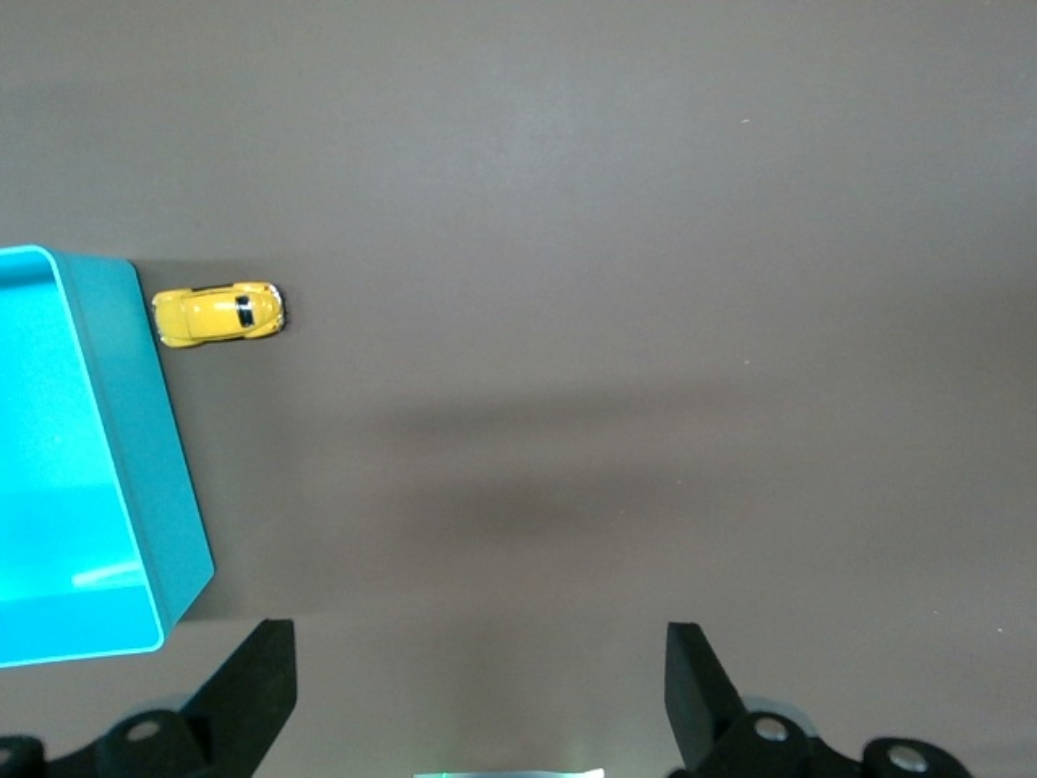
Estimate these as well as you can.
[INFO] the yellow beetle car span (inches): 4.1
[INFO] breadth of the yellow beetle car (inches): 1.7
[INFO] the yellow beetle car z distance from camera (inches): 20.2
